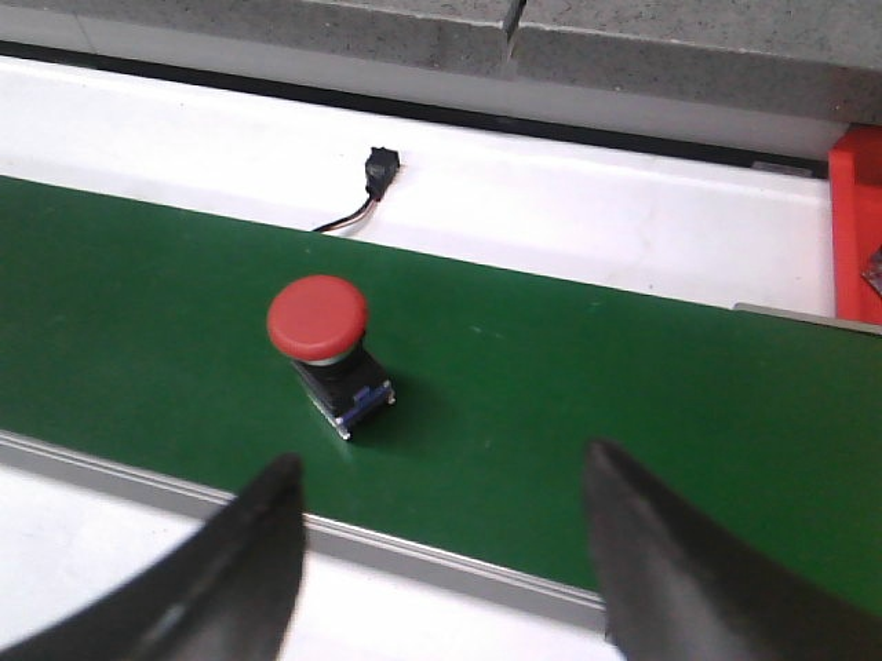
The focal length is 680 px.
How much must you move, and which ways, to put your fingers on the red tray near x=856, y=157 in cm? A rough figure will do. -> Approximately 26 cm right, 1 cm up and 35 cm forward.
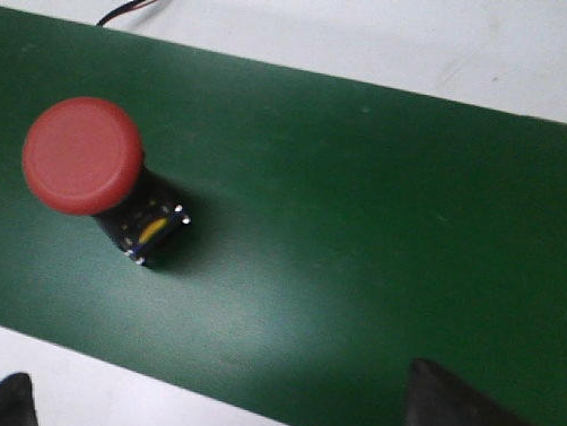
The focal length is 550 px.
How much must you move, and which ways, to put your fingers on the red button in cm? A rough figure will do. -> Approximately 4 cm left, 4 cm up and 6 cm forward.
